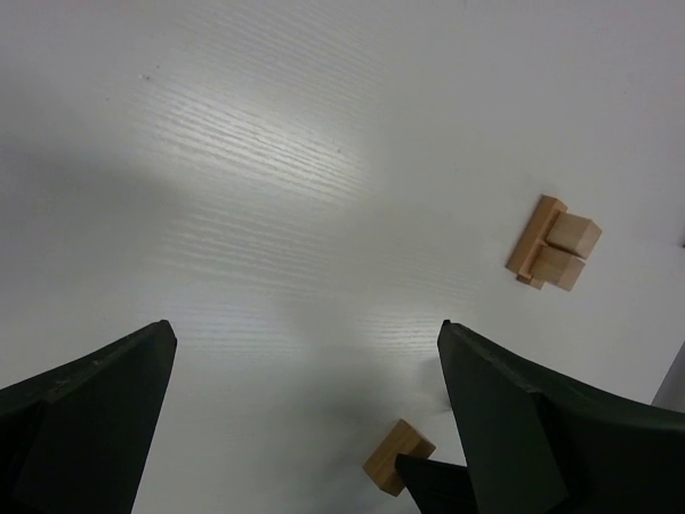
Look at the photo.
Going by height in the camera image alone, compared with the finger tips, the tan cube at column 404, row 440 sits lower.
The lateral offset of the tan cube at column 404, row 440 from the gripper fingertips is 8.1 cm to the right.
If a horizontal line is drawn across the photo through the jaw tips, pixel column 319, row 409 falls below it.
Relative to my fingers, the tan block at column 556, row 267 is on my right.
